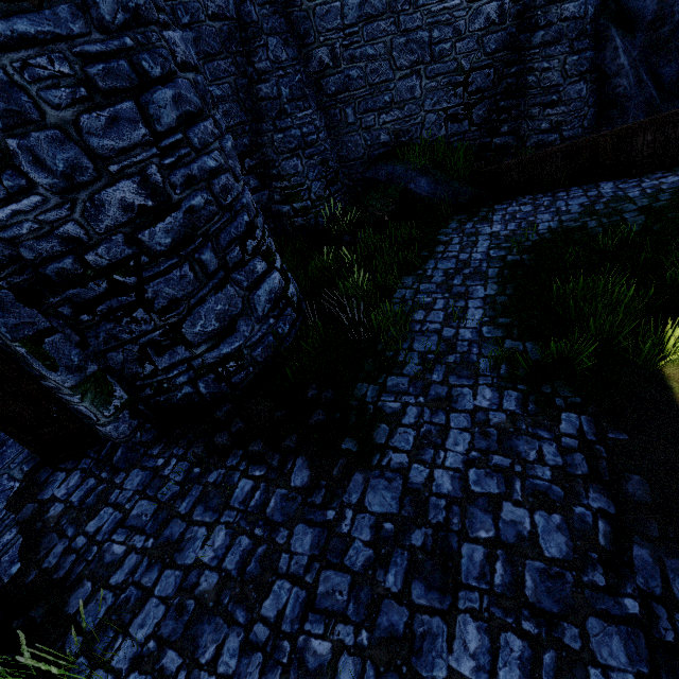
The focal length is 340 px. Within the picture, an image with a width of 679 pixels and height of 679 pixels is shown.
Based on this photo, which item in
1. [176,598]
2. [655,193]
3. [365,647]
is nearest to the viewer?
[365,647]

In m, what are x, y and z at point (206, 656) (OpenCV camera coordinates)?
(-1.25, 2.98, 3.20)

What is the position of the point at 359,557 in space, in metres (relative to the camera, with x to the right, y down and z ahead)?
(0.20, 2.25, 3.50)

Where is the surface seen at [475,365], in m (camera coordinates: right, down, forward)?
(2.10, 0.40, 5.24)

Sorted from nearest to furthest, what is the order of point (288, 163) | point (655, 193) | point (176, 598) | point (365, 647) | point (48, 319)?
point (365, 647) < point (176, 598) < point (48, 319) < point (655, 193) < point (288, 163)

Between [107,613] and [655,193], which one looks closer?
[107,613]

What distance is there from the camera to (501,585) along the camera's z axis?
307cm

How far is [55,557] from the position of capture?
423cm

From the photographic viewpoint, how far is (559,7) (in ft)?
30.3

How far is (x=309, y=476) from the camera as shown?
4.31 metres

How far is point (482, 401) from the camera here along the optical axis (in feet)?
15.4

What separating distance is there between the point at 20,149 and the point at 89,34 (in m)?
1.46

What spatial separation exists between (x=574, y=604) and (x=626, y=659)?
402 millimetres

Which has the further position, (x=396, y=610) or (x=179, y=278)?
(x=179, y=278)

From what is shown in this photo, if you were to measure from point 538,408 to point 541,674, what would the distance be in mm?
2703

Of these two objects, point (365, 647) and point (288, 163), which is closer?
point (365, 647)

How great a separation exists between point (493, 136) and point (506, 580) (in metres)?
12.9

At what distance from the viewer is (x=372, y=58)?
32.4ft

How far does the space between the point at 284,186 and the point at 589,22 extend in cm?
945

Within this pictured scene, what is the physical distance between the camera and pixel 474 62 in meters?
10.3

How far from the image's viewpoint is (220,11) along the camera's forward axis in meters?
8.11

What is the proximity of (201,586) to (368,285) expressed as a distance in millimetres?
5654

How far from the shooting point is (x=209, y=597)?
3559mm
